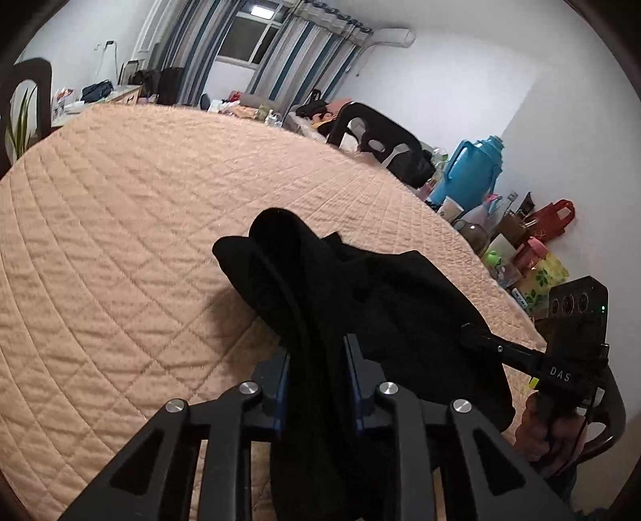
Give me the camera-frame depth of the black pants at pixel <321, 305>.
around 148 millimetres
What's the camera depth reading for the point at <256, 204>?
around 258 millimetres
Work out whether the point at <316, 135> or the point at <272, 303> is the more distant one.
the point at <316, 135>
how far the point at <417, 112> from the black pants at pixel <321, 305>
around 3155 millimetres
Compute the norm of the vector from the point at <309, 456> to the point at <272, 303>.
around 89 millimetres
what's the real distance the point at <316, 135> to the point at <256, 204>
around 2666 millimetres
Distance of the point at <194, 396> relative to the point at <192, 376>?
around 12 millimetres
